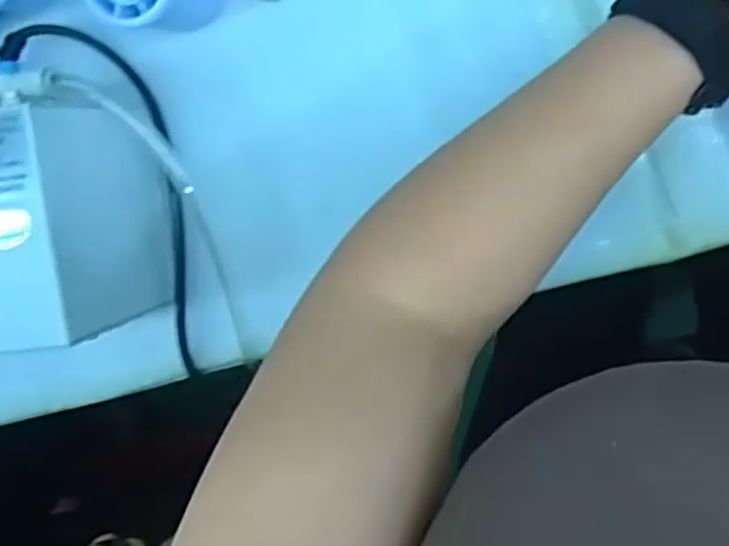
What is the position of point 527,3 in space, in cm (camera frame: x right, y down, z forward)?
(9.5, -15.9, 41.1)

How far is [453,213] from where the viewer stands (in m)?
0.262

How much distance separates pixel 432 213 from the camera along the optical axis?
10.31 inches

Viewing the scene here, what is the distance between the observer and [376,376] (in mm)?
228

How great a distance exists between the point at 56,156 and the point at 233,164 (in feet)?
0.301

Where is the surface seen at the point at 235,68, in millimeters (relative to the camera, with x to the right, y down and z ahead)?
(-77, -126, 462)

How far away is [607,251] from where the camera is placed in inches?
16.65

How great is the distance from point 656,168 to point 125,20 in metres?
0.312

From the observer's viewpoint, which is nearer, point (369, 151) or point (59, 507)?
point (369, 151)

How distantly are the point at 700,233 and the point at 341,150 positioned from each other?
0.730 feet

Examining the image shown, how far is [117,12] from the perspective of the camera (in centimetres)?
42.8

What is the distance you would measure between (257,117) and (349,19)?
0.082 metres

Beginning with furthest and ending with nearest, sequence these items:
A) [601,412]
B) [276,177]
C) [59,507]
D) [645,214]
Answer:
[59,507] > [276,177] > [645,214] > [601,412]

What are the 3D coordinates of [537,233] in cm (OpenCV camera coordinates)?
(6.5, -1.5, 27.2)

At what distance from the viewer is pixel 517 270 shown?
27.1 cm

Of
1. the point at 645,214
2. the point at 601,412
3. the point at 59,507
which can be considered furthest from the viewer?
the point at 59,507

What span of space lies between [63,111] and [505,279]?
0.918 ft

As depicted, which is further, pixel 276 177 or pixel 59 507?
pixel 59 507

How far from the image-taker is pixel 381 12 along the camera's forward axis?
0.433m

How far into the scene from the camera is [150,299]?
0.485m

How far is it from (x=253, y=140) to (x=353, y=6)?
0.102 metres

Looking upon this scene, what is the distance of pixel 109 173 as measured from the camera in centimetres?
45.9

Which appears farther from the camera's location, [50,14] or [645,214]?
[50,14]
